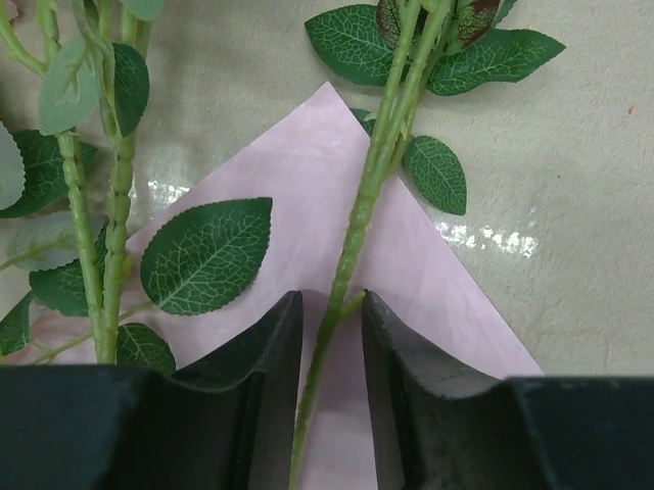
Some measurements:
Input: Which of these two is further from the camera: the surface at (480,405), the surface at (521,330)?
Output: The surface at (521,330).
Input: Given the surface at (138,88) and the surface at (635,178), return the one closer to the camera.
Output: The surface at (138,88).
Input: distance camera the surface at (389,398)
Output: 0.072 meters.
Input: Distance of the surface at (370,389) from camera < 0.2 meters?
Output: Yes.
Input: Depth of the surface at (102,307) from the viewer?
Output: 0.134 meters.
